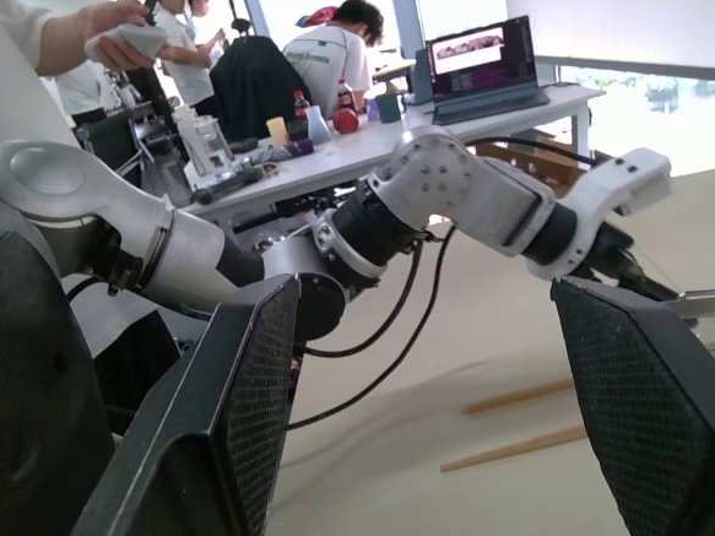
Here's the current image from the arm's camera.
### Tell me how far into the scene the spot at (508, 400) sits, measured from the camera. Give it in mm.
401 millimetres

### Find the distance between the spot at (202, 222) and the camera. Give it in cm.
34.1 centimetres

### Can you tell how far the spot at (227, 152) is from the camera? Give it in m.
1.468 metres

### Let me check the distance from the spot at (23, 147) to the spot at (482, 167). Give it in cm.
28.0 centimetres

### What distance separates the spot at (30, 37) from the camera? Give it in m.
0.791 metres

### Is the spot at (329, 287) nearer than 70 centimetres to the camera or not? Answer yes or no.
Yes

